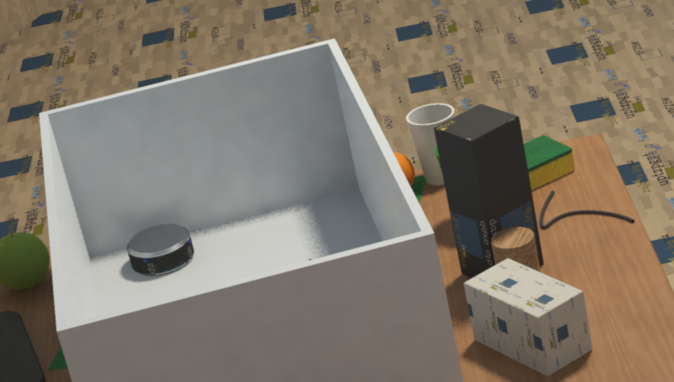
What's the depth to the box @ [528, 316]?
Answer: Around 2.04 m.
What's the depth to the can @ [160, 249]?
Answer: Around 2.43 m.
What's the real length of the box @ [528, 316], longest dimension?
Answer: Around 0.16 m.
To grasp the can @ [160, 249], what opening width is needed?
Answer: Around 0.08 m.
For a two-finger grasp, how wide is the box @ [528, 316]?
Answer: Around 0.10 m.
